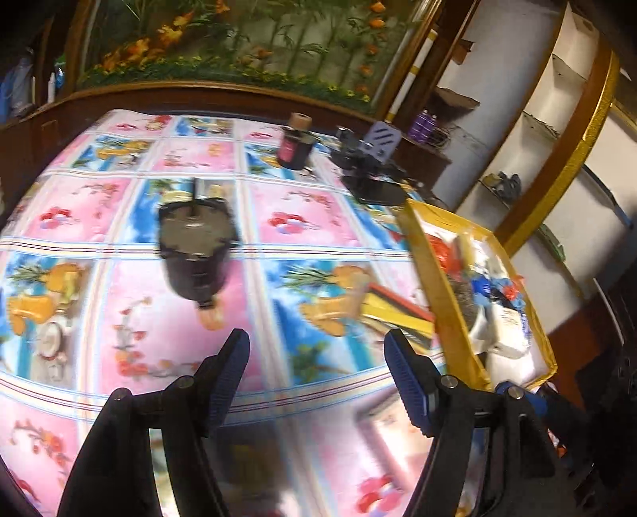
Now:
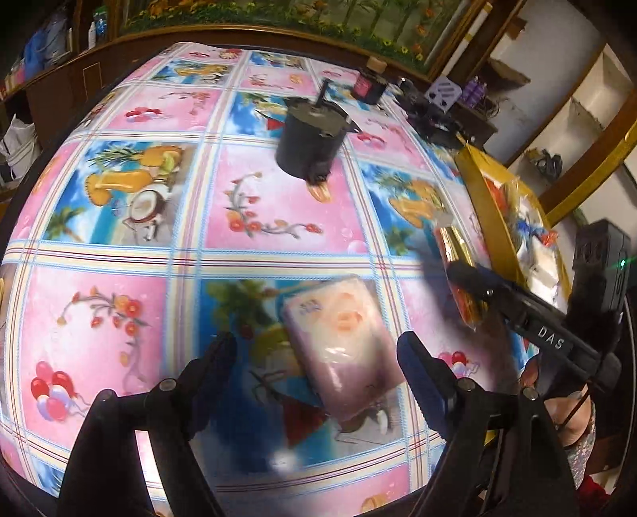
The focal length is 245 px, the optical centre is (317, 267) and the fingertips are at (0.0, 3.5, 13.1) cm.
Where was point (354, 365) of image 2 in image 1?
out of view
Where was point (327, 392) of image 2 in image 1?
out of view
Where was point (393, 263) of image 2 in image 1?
[298, 395]
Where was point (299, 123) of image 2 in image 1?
[166, 248]
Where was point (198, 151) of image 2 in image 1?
[94, 272]
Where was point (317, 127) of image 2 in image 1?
[183, 252]
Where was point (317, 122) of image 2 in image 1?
[189, 240]
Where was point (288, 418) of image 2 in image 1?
out of view
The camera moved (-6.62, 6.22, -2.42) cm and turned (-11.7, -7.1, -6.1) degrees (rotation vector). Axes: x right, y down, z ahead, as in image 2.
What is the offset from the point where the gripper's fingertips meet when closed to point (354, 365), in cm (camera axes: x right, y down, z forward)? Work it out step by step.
In image 1: out of view, so can't triangulate
Depth by eye ~ 12.7 cm
Right of the camera ~ 2.1 cm
Down from the camera ~ 5.4 cm
From the fingertips = (right, down, depth) - fingertips = (2.1, 5.4, 12.7) - (0.0, 3.5, 13.1) = (2.1, 1.9, -0.4) cm
Between the fingers? maybe
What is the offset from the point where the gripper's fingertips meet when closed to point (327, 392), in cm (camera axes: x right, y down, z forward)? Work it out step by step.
In image 1: out of view, so can't triangulate
Depth by eye ~ 12.0 cm
Right of the camera ~ 0.5 cm
Down from the camera ~ 6.8 cm
From the fingertips = (right, down, depth) - fingertips = (0.5, 6.8, 12.0) - (0.0, 3.5, 13.1) = (0.5, 3.3, -1.1) cm
Between the fingers? no
